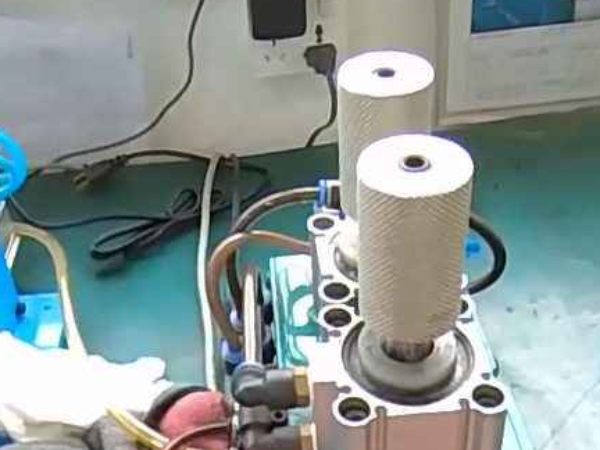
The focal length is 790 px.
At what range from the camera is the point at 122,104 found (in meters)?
0.71

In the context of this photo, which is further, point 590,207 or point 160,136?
point 160,136

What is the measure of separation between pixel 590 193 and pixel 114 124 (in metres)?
0.42

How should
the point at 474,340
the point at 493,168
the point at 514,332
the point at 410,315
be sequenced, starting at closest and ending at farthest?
the point at 410,315 → the point at 474,340 → the point at 514,332 → the point at 493,168

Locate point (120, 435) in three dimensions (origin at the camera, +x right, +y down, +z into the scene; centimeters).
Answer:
(-10.0, 11.7, 44.0)

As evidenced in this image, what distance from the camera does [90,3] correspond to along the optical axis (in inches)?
25.26

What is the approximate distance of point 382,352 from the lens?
0.25 m

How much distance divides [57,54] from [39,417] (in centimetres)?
34.3

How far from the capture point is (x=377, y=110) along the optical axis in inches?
9.94

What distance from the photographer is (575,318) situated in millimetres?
551

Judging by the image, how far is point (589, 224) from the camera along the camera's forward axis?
0.64 m

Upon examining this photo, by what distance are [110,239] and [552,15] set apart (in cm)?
42.4

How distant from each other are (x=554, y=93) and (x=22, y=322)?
0.51 metres

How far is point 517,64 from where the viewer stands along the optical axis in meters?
0.73

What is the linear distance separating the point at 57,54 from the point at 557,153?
44.5 centimetres

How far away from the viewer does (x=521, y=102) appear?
75.0cm

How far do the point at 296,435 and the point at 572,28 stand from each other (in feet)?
1.82

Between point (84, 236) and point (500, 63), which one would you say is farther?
point (500, 63)

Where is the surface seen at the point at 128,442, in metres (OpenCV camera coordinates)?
(-0.094, 0.118, 0.433)

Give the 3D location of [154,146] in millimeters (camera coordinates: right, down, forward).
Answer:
(-134, -73, 729)

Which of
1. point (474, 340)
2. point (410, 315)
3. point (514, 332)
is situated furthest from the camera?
point (514, 332)

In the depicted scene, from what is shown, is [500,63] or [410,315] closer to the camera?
[410,315]

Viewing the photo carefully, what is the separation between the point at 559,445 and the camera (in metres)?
0.47
